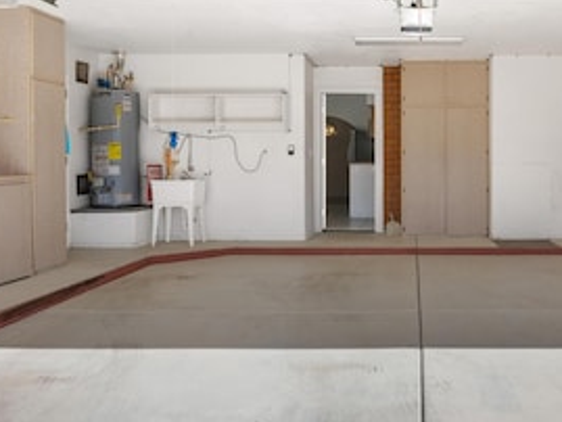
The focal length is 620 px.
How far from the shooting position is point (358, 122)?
533 inches

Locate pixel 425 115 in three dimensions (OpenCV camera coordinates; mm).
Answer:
(2029, -1338, 8411)

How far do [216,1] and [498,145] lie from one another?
4.28m

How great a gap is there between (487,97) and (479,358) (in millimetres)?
5603

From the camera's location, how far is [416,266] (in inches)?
253

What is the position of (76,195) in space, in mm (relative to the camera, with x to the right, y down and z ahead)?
(-2456, -230, 8416)

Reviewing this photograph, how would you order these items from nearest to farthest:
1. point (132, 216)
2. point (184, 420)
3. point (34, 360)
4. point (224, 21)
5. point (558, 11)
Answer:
point (184, 420)
point (34, 360)
point (558, 11)
point (224, 21)
point (132, 216)

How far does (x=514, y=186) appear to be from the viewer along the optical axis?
796 centimetres

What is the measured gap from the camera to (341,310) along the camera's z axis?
4.69 meters

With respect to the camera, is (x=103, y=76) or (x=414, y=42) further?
(x=103, y=76)

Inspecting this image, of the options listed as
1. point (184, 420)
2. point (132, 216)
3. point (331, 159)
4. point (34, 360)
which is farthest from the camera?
point (331, 159)

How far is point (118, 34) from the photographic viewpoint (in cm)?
747

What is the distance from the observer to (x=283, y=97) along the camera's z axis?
27.4ft

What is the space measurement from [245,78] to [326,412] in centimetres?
633

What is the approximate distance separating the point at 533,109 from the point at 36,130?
19.1ft

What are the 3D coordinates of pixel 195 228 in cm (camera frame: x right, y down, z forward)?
(-106, 21, 863)

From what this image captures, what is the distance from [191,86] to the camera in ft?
28.3

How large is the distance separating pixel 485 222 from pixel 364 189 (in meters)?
3.16

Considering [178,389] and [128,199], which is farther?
[128,199]

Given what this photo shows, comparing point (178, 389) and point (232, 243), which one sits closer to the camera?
point (178, 389)

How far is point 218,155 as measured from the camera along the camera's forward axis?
8696 millimetres

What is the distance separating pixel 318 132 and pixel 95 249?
337 cm

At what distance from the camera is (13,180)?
19.8ft
